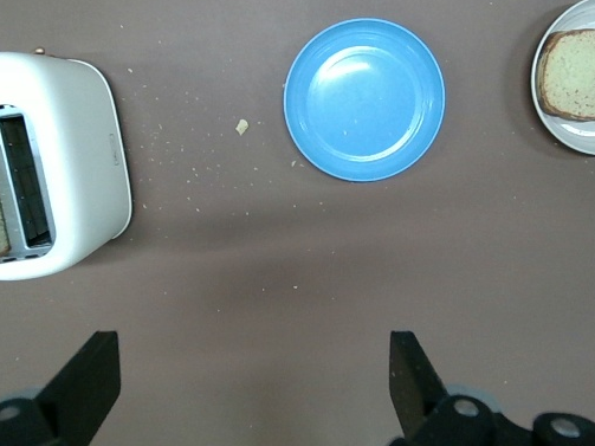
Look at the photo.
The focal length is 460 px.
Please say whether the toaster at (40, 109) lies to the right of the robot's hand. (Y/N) N.
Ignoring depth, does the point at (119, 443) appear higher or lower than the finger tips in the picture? Lower.
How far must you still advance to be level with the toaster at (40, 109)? 27.1 centimetres forward.
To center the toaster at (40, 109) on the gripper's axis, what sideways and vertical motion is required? 21.9 centimetres left and 9.3 centimetres up.
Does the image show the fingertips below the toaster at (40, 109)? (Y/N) Y.
